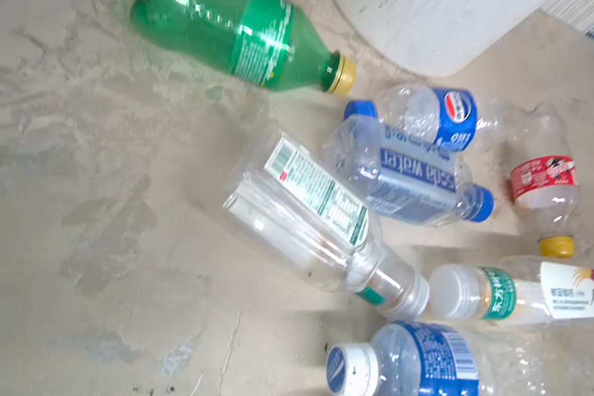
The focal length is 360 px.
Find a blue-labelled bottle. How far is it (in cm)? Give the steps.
Location: (413, 179)
Endpoints: (386, 215), (428, 143)
Size in the image = √((428 - 386)² + (215 - 143)²) = 83 px
True size ≈ 6.2 cm
Distance = focal length × true size / size in the image = 360 × 6.2 / 83 = 26.9 cm
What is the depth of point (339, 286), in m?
0.241
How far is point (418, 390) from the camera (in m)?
0.212
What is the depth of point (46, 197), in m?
0.206
